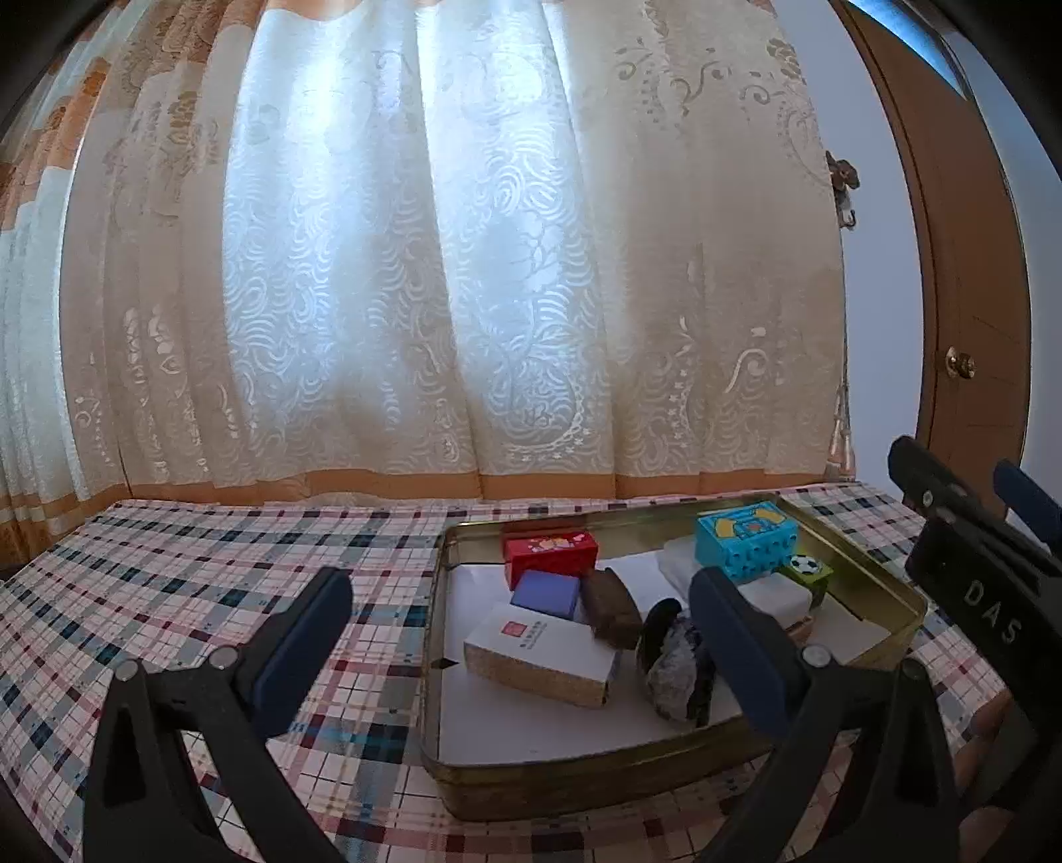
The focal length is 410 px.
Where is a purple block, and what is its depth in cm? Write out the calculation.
Position in the image: (546, 593)
Endpoints: (517, 585), (577, 599)
Apparent size = √((577 − 517)² + (599 − 585)²) = 62 px
Physical size ≈ 3.9 cm
Depth = focal length × physical size ÷ apparent size = 410 × 3.9 ÷ 62 = 25.8 cm
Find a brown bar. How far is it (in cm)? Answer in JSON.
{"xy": [611, 606], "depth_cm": 20.3}
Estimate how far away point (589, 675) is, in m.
0.17
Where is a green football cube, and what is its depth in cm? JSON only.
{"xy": [805, 571], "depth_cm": 22.1}
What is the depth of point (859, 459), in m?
0.48
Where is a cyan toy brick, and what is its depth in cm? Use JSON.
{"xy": [747, 538], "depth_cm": 22.5}
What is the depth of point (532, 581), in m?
0.26
